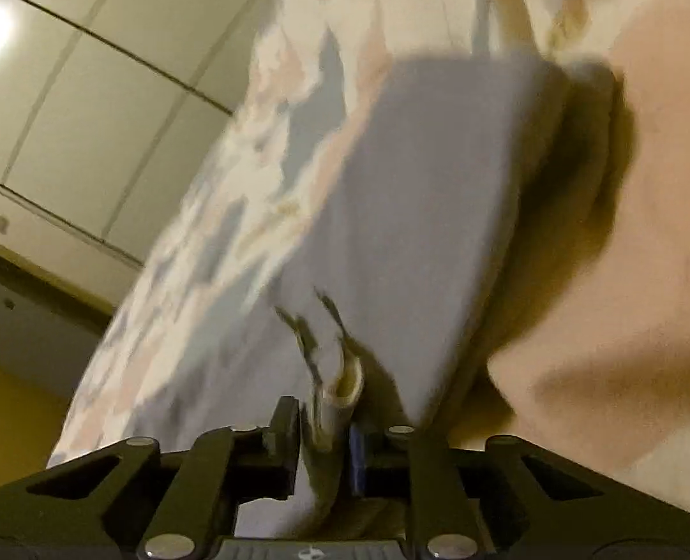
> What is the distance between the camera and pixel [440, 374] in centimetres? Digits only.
12.4
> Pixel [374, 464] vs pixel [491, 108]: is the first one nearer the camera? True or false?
True
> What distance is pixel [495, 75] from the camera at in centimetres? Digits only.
13.0
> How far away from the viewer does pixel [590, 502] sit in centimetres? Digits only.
6.2
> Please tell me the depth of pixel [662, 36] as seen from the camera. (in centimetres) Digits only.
10.4
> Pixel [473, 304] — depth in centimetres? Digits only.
12.5
